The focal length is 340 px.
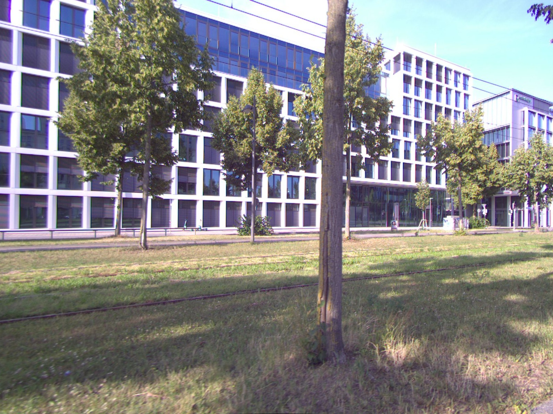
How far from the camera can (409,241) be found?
1678 cm

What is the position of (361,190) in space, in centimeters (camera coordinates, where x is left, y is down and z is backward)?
(-1305, -237, -5240)

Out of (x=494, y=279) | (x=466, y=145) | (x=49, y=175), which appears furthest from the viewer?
(x=49, y=175)

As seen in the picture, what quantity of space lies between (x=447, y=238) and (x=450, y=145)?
7.08 m

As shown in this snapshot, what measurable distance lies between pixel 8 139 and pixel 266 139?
2266 centimetres

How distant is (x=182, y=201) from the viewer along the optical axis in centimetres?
3692

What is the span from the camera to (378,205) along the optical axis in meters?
54.3

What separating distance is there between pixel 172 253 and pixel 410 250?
8.50 metres

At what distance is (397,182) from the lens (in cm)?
5361

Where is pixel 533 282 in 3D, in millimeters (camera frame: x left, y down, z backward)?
(-5090, 1428, -6659)

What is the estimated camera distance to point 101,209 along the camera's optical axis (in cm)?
3311

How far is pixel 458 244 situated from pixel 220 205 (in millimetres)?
27949

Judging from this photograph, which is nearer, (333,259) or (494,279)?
(333,259)

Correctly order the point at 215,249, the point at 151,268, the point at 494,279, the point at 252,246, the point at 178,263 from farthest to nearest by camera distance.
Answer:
the point at 252,246
the point at 215,249
the point at 178,263
the point at 151,268
the point at 494,279

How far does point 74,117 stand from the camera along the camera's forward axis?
64.3 feet

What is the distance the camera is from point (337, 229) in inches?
122

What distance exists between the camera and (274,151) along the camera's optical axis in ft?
82.3

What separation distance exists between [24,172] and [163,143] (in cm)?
1636

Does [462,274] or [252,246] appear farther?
[252,246]

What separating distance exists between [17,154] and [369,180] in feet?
140

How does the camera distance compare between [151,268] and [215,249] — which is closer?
[151,268]

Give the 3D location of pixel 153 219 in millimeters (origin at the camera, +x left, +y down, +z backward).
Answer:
(12677, 1230, -35381)

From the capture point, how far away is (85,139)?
65.3 feet
